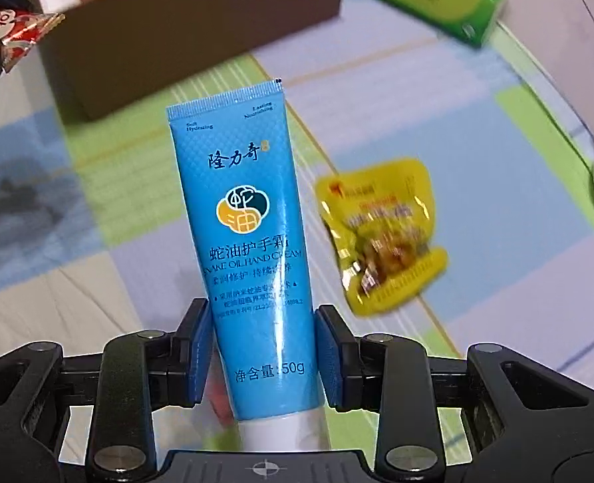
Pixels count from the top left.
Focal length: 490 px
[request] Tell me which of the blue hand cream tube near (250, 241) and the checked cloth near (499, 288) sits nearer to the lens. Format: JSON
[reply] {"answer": "blue hand cream tube"}
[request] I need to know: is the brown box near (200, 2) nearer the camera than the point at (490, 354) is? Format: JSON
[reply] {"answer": false}
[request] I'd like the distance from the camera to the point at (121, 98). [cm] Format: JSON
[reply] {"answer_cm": 37.0}
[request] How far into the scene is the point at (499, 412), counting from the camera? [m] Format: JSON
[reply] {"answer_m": 0.067}
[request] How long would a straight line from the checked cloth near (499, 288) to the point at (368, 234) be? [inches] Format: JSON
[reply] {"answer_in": 4.3}
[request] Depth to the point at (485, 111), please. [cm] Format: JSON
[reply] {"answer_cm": 40.1}
